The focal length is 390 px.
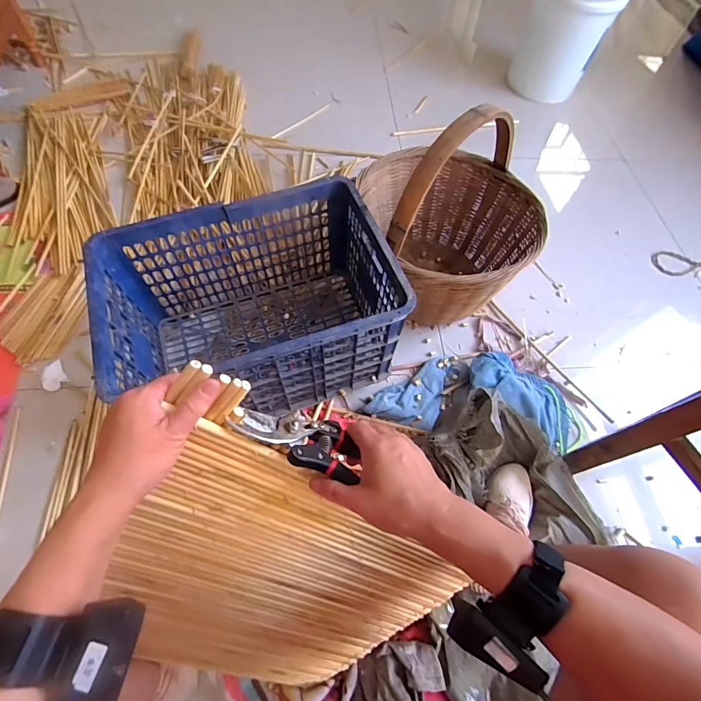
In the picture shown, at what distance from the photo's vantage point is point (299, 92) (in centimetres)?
155.0

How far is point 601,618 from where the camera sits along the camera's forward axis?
26.6cm

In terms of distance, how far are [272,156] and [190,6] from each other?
1300 mm

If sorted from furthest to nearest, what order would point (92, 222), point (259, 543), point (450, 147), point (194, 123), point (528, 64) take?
point (528, 64) > point (194, 123) > point (92, 222) > point (450, 147) > point (259, 543)

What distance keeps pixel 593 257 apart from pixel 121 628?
1.388 metres

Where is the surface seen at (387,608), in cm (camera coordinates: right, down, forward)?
(4.9, 34.6, 52.4)

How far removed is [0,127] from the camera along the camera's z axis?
1295mm

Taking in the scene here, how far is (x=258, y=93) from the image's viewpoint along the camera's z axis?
1574 mm

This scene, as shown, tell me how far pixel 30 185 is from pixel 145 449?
1.247 meters

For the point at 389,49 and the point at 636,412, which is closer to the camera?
the point at 636,412

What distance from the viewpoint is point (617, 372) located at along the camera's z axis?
986mm

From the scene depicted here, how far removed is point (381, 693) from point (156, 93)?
182.2 centimetres

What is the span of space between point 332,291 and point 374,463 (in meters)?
0.715

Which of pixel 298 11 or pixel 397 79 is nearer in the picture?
pixel 397 79

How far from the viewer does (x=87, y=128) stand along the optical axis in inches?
50.02

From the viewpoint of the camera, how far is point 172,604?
1.563 feet

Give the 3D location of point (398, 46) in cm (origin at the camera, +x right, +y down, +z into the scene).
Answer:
(20.9, -132.4, 170.4)

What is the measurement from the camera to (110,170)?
117.4 centimetres

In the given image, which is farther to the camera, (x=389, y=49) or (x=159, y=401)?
(x=389, y=49)

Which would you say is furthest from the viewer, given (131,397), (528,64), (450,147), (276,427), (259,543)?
(528,64)

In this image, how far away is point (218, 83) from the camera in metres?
1.404

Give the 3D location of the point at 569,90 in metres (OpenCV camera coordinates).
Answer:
(0.855, -1.014, 1.527)
